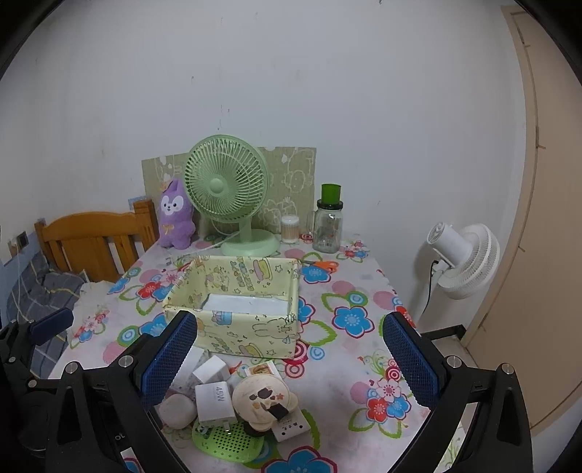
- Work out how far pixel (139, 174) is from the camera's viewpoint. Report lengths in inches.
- 25.1in.
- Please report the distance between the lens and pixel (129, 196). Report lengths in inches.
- 26.3in.
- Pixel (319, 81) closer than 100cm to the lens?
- Yes.
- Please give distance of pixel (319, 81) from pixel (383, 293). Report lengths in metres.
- 0.618m.
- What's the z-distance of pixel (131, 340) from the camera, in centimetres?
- 32.4cm.
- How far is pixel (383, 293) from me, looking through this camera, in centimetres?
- 46.4cm.
